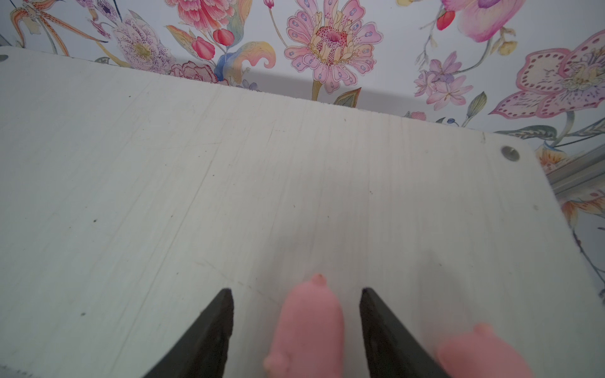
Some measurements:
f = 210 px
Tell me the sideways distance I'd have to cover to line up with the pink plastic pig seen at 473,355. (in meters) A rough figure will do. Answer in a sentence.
The sideways correction needed to align the end effector with the pink plastic pig seen at 473,355 is 0.07 meters right.

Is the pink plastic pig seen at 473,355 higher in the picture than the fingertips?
No.

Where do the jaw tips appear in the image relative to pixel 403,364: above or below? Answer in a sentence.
In the image, the jaw tips are above pixel 403,364.

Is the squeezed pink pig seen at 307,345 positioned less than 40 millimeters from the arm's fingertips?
Yes

